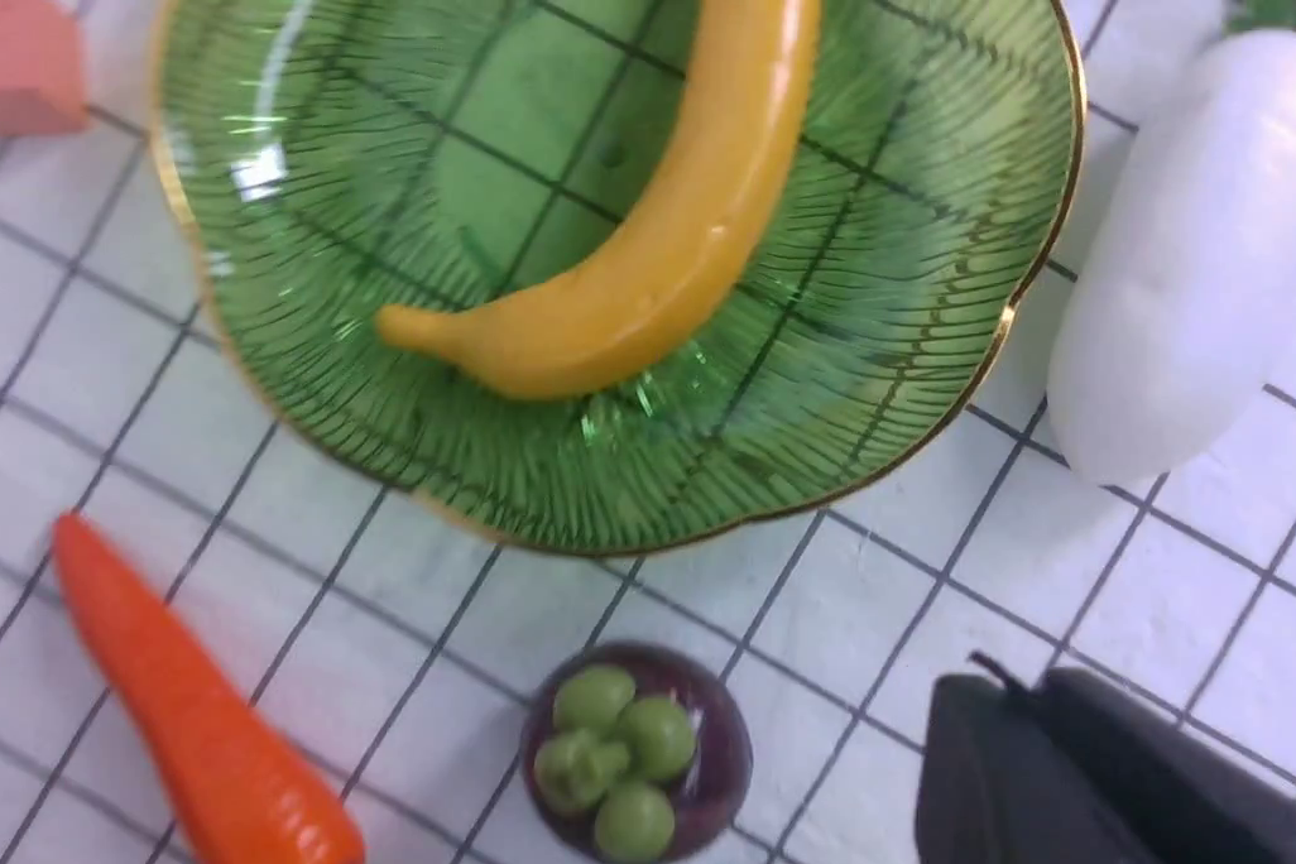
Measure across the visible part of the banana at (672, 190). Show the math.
Actual size ≈ 13.1 cm
Endpoints: (476, 379), (816, 52)
Size in pixels = √((816 − 476)² + (379 − 52)²) = 472 px
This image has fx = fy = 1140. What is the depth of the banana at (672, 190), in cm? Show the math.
Distance from the camera = focal length × actual size / size in pixels = 1140 × 13.1 / 472 = 31.6 cm
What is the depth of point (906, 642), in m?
0.345
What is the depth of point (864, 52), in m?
0.353
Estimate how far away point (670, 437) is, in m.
0.348
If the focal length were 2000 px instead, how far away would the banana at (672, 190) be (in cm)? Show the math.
Distance from the camera = focal length × actual size / size in pixels = 2000 × 13.1 / 472 = 55.5 cm
